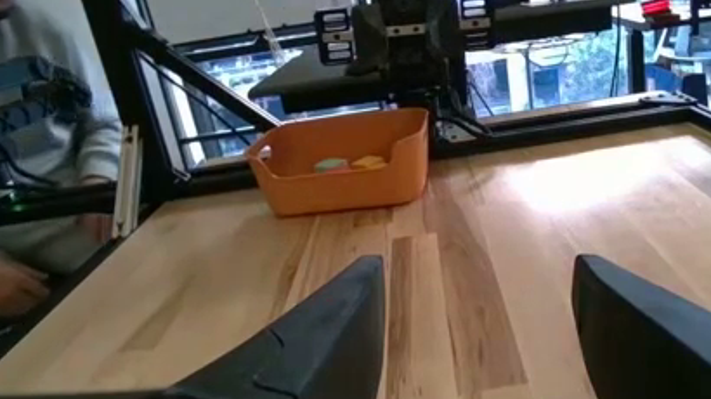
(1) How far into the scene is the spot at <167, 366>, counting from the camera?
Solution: ~43.3 cm.
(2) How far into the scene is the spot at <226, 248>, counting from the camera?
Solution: ~61.1 cm.
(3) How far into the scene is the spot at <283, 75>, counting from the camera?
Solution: ~127.4 cm.
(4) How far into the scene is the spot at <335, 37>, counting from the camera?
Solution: ~58.3 cm.
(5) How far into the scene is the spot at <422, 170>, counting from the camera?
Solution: ~63.7 cm.
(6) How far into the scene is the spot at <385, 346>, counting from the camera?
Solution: ~39.9 cm.
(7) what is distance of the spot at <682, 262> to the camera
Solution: ~41.2 cm.
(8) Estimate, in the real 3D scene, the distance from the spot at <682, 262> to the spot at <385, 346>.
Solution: ~23.9 cm.
